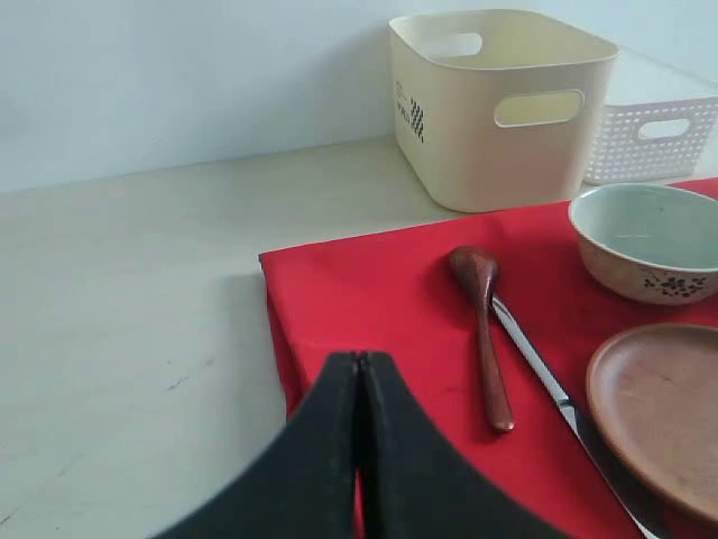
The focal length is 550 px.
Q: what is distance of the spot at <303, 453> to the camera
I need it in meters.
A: Around 0.077m.
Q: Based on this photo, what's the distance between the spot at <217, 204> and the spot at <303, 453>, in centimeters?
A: Around 52.1cm, point to point.
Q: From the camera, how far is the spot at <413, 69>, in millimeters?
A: It's 536mm away.
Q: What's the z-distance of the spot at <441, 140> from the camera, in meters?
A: The spot at <441, 140> sits about 0.510m away.
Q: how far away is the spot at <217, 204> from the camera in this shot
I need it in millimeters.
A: Roughly 575mm.
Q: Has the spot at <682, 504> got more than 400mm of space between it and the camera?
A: Nope.
